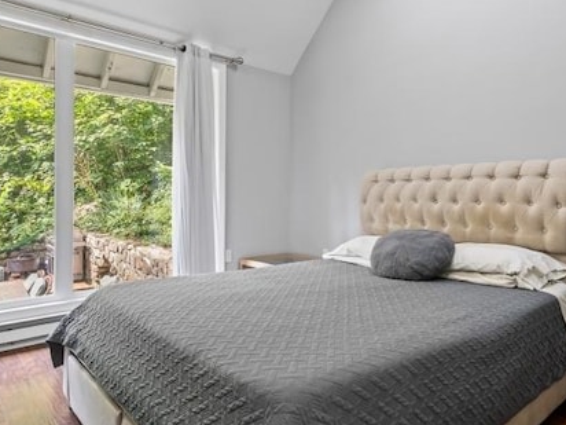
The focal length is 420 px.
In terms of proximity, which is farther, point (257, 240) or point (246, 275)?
point (257, 240)

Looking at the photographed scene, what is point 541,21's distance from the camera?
94.0 inches

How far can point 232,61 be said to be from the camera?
12.4 feet

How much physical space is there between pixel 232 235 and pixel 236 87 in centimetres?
139

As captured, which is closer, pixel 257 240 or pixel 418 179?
pixel 418 179

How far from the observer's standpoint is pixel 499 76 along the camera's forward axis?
2.61 metres

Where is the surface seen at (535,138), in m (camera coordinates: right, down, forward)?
(1.55, -0.46, 2.45)

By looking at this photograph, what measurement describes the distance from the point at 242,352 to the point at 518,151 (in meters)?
2.22

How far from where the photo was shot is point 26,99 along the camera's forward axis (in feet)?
9.88

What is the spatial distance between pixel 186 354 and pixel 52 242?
7.65 feet

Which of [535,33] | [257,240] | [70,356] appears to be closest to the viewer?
[70,356]

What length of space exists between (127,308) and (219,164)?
227 centimetres

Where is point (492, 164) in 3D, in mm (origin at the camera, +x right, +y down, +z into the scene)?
(1344, -309, 2572)

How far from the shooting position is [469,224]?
8.60 feet

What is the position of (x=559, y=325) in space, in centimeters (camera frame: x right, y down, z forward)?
(128, 52, 187)

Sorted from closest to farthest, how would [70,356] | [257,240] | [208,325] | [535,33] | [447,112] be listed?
[208,325]
[70,356]
[535,33]
[447,112]
[257,240]

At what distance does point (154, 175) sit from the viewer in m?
3.64

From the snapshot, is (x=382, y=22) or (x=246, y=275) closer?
(x=246, y=275)

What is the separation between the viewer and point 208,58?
3548 millimetres

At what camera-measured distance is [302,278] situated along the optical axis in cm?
230

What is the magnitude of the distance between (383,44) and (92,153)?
2.48 meters

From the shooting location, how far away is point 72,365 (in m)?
1.97

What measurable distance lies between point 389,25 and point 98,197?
106 inches
